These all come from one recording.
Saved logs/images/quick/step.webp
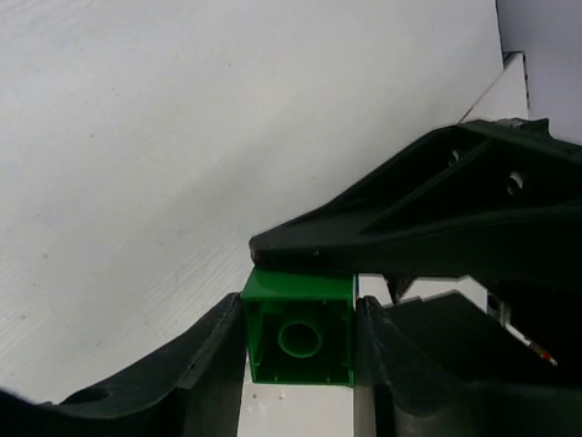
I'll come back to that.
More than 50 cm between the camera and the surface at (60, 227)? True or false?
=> false
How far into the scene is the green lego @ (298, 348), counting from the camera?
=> 13.6 cm
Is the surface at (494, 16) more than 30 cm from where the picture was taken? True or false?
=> true
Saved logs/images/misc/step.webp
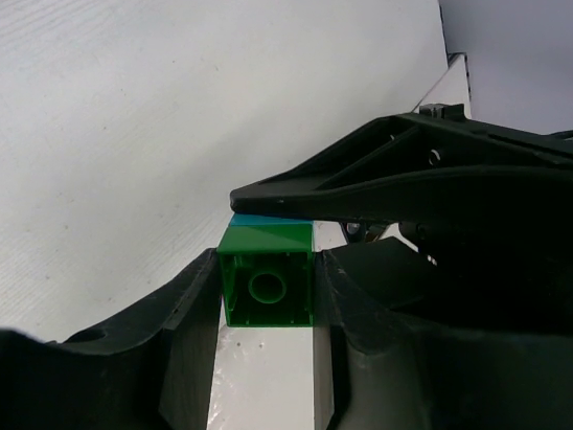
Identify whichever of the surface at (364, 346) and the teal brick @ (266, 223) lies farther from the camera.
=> the teal brick @ (266, 223)
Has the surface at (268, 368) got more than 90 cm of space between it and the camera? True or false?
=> false
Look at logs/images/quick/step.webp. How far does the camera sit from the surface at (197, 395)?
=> 8.6 cm
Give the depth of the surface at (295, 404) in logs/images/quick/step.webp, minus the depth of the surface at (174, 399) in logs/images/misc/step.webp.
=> 40.1 cm
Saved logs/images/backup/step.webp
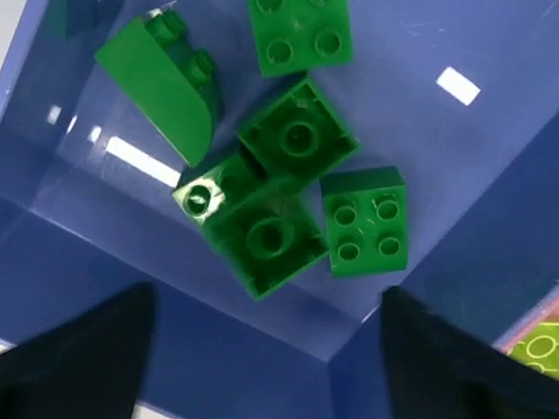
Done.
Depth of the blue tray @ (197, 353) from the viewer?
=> 20.8 cm
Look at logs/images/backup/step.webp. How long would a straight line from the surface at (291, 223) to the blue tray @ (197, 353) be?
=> 7.1 cm
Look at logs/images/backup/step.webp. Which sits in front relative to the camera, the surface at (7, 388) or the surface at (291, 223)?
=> the surface at (7, 388)
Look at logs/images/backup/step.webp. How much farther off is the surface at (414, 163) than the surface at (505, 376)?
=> 12.8 cm
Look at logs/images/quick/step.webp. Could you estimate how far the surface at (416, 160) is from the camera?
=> 15.9 cm
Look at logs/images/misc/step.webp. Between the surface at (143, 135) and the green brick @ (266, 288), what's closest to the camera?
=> the green brick @ (266, 288)
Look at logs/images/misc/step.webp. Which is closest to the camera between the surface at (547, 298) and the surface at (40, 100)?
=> the surface at (547, 298)
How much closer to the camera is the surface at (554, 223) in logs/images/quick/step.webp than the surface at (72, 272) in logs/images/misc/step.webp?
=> 20.8 cm
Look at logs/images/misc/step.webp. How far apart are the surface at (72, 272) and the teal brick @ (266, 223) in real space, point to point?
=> 22.7 cm
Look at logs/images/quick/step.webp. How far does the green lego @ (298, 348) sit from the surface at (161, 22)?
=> 26.1 cm
